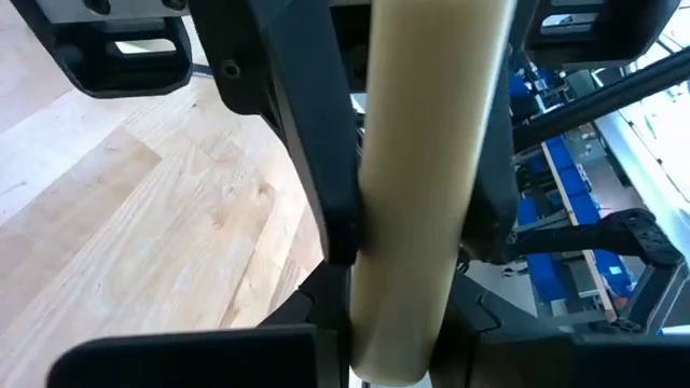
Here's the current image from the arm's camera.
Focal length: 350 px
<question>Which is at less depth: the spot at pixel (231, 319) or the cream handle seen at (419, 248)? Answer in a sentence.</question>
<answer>The closer one is the cream handle seen at (419, 248).</answer>
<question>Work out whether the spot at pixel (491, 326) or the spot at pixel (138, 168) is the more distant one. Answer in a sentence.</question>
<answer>That would be the spot at pixel (138, 168).</answer>
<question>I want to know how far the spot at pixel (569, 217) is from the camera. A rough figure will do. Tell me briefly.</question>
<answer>Roughly 3679 millimeters.</answer>
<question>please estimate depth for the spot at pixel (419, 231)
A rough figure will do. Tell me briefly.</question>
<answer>Estimated at 60 millimeters.</answer>
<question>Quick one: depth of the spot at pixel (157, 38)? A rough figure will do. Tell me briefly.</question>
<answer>Somewhere near 115 millimeters.</answer>
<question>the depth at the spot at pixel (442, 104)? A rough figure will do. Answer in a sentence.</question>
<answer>It's about 51 millimeters away.</answer>
